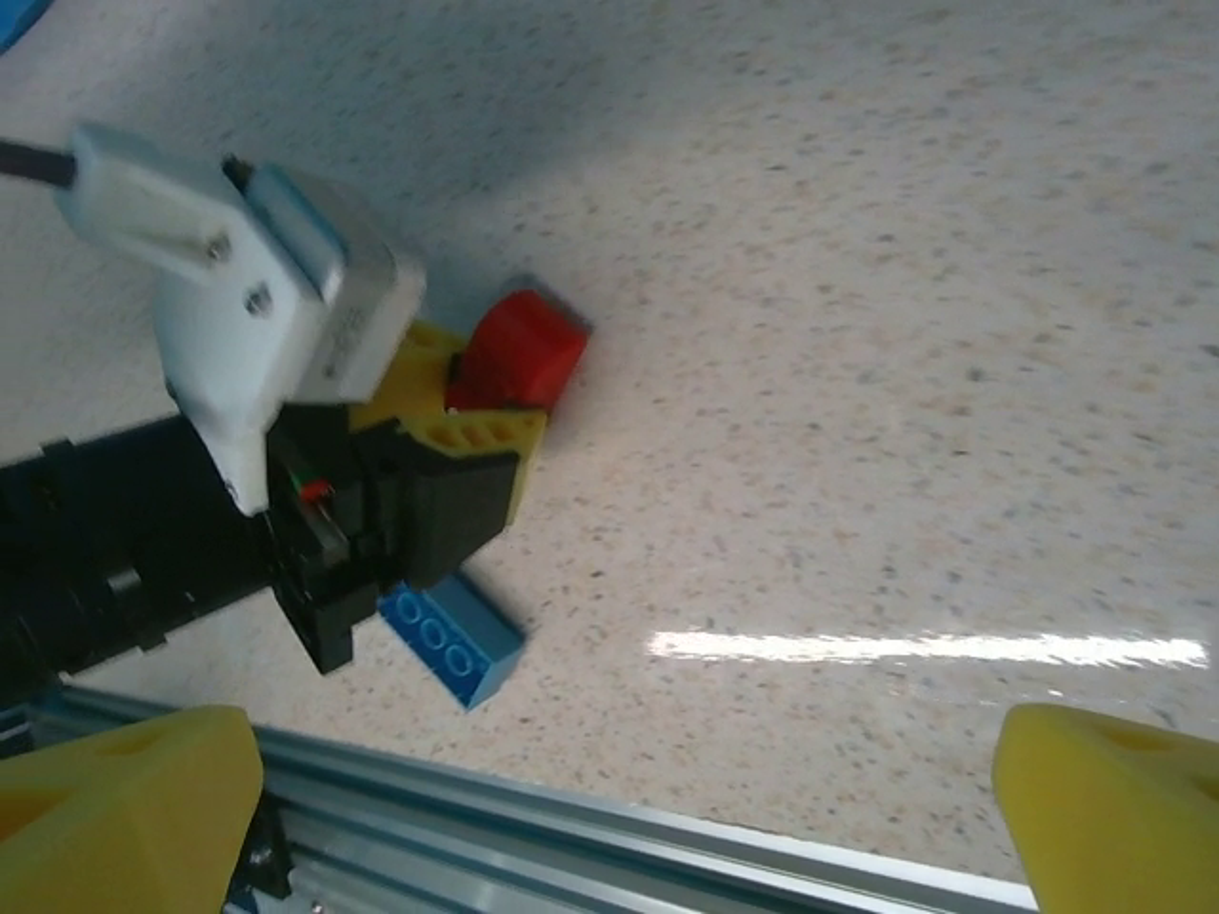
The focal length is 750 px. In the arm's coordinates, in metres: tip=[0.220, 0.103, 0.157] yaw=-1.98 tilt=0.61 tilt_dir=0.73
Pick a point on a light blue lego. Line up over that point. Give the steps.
Light blue lego: at (454, 629)
Going straight down, the gripper lands at: (898, 488)
Error right in the image ≈ -0.165 m
Error up in the image ≈ -0.076 m
Image right, in the arm's axes = (cos(yaw), sin(yaw)) = (cos(-1.98), sin(-1.98)) = (-0.398, -0.917)
Image up, in the arm's axes = (-sin(yaw), cos(yaw)) = (0.917, -0.398)
Move = error right × image right + error up × image up = -0.165 × (-0.398, -0.917) + (-0.076) × (0.917, -0.398) = (-0.004, 0.182) m
Goal = tip + move = (0.220, 0.103) + (-0.004, 0.182) = (0.216, 0.285) m
Distance to move = √((-0.004)² + 0.182²) = 0.182 m
Lined up already (within 0.02 m)? 0.182 ≥ 0.02, so no
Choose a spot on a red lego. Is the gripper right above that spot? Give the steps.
Red lego: at (522, 353)
Going straight down, the gripper lands at: (898, 488)
Error right in the image ≈ -0.118 m
Error up in the image ≈ 0.037 m
Image right, in the arm's axes = (cos(yaw), sin(yaw)) = (cos(-1.98), sin(-1.98)) = (-0.398, -0.917)
Image up, in the arm's axes = (-sin(yaw), cos(yaw)) = (0.917, -0.398)
Move = error right × image right + error up × image up = -0.118 × (-0.398, -0.917) + 0.037 × (0.917, -0.398) = (0.081, 0.093) m
Goal = tip + move = (0.220, 0.103) + (0.081, 0.093) = (0.301, 0.196) m
Distance to move = √(0.081² + 0.093²) = 0.123 m
Lined up (within 0.02 m)? 0.123 ≥ 0.02, so no
